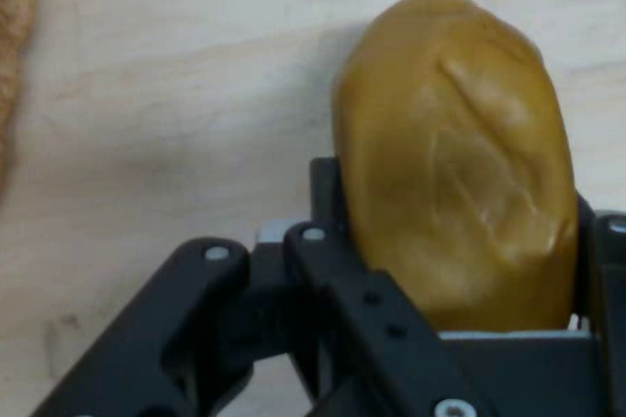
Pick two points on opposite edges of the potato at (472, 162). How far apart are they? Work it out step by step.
Actual span ≈ 4.2 cm
Opposite edges: (342, 185), (567, 147)
Span in pixels = √((567 − 342)² + (185 − 147)²) = 228 px
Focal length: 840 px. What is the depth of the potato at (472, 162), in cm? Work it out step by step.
Distance from the camera = focal length × actual span ÷ span in pixels = 840 × 4.2 ÷ 228 = 15.5 cm
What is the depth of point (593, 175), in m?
0.23
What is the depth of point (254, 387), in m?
0.23
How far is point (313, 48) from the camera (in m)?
0.24
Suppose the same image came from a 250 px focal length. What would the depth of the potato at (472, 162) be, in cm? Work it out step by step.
Distance from the camera = focal length × actual span ÷ span in pixels = 250 × 4.2 ÷ 228 = 4.6 cm
